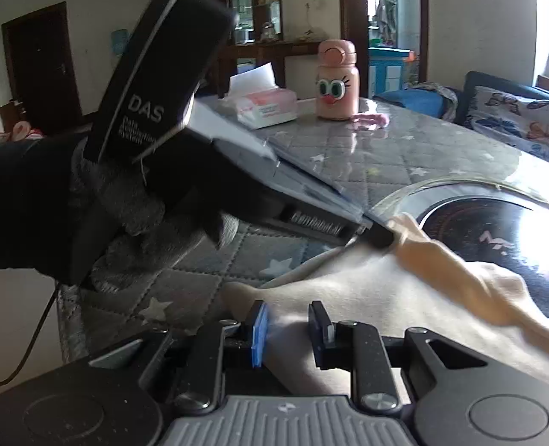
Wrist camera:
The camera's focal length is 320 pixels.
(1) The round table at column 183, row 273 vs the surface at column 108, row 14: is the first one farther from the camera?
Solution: nope
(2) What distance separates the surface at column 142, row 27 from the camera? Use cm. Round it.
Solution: ~8 cm
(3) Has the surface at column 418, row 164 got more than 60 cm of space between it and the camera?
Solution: nope
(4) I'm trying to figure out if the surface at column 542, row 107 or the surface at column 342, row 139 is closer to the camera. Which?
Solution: the surface at column 342, row 139
